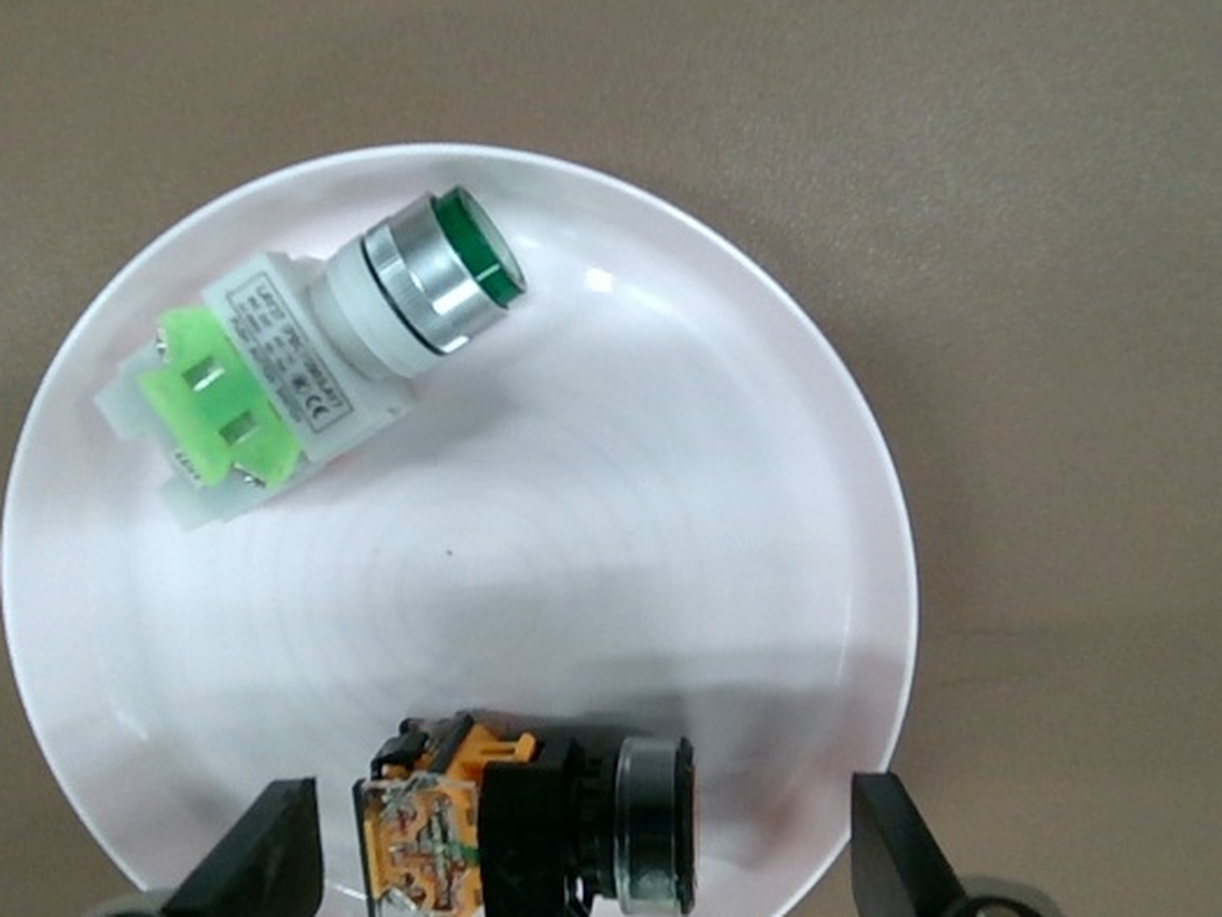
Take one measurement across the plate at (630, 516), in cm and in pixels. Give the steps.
Actual size ≈ 18.2 cm
Opposite edges: (3, 582), (913, 582)
Apparent size = 913 - 3 = 910 px
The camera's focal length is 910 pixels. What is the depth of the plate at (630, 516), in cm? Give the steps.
Distance from the camera = focal length · actual size / apparent size = 910 · 18.2 / 910 = 18.2 cm
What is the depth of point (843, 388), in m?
0.168
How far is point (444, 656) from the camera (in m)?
0.201
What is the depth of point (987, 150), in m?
0.179
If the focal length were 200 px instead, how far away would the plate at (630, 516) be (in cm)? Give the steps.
Distance from the camera = focal length · actual size / apparent size = 200 · 18.2 / 910 = 4.0 cm
